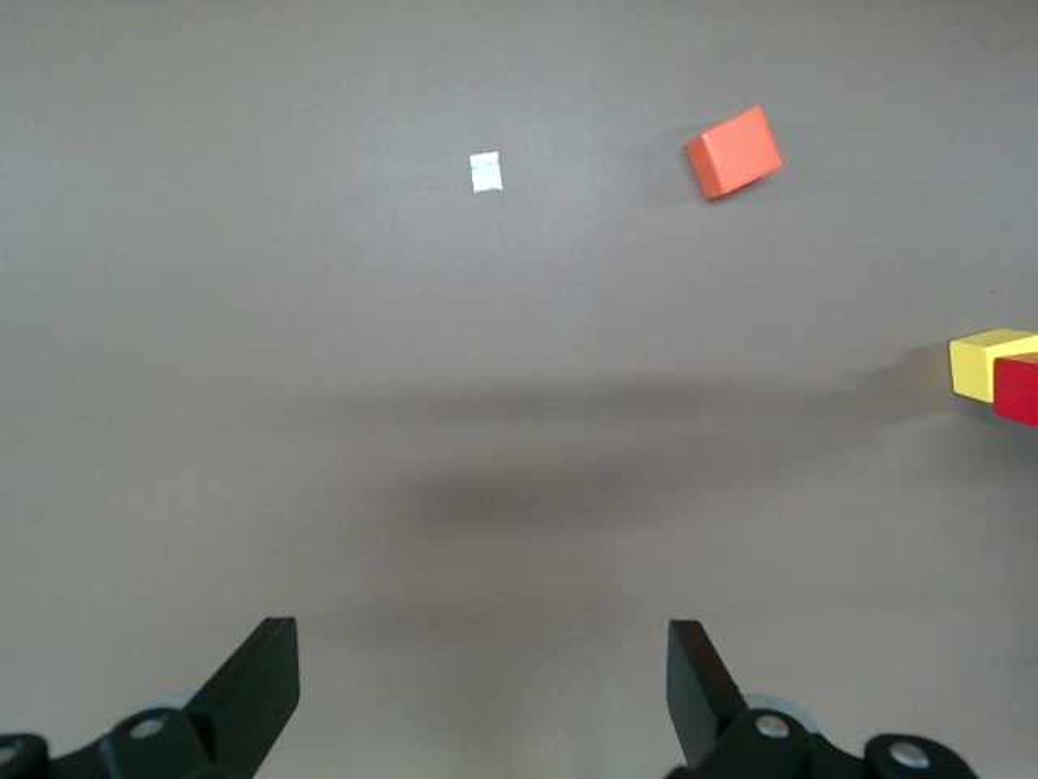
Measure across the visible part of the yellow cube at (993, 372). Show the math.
Real span ≈ 6.1 cm
Opposite edges: (993, 331), (993, 400)
Apparent span = 400 - 331 = 69 px
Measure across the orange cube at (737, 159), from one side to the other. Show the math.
Real span ≈ 5.1 cm
Opposite edges: (720, 124), (748, 183)
Apparent span = √((748 - 720)² + (183 - 124)²) = 65 px
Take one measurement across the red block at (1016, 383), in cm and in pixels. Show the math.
Real span ≈ 5.3 cm
Opposite edges: (1016, 356), (1016, 419)
Apparent span = 419 - 356 = 63 px
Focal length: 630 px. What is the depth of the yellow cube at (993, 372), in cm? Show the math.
Depth = focal length × real span / apparent span = 630 × 6.1 / 69 = 55.7 cm
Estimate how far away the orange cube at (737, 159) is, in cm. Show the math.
Depth = focal length × real span / apparent span = 630 × 5.1 / 65 = 49.4 cm
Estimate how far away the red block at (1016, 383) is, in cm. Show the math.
Depth = focal length × real span / apparent span = 630 × 5.3 / 63 = 53.0 cm
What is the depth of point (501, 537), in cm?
60.0
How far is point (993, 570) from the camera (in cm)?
61.2
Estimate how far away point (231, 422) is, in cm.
57.5
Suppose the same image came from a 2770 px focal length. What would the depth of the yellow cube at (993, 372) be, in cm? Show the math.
Depth = focal length × real span / apparent span = 2770 × 6.1 / 69 = 244.9 cm
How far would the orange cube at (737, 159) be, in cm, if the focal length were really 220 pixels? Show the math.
Depth = focal length × real span / apparent span = 220 × 5.1 / 65 = 17.3 cm
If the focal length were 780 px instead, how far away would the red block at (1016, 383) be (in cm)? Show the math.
Depth = focal length × real span / apparent span = 780 × 5.3 / 63 = 65.6 cm
